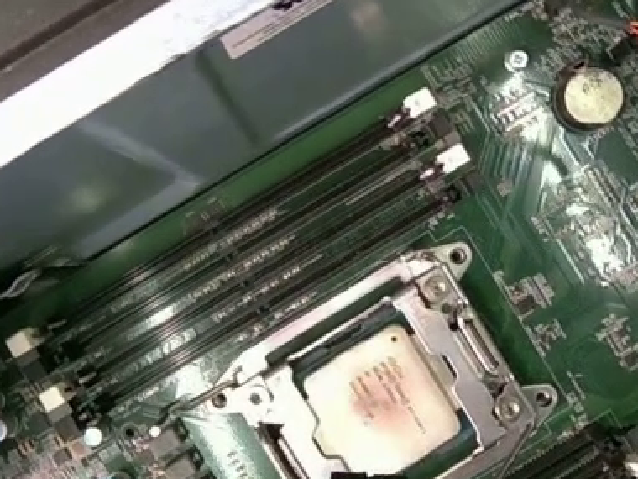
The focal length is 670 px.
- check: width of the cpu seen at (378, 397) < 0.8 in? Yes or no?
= No.
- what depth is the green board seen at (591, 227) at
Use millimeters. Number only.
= 226
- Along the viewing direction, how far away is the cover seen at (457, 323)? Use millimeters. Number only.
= 218
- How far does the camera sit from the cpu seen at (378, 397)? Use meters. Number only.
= 0.216
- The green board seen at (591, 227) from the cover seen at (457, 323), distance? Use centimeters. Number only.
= 5.7
